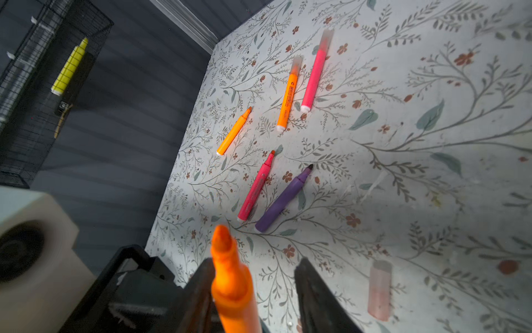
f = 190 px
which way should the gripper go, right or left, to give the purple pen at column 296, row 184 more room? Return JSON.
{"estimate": "left"}
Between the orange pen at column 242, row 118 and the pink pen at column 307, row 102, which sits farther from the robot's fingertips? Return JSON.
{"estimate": "orange pen"}
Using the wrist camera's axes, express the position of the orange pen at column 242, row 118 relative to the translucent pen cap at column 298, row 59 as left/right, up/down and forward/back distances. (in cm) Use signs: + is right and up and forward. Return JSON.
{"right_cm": -10, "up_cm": -8, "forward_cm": 7}
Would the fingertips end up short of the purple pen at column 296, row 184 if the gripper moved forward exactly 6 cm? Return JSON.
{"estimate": true}
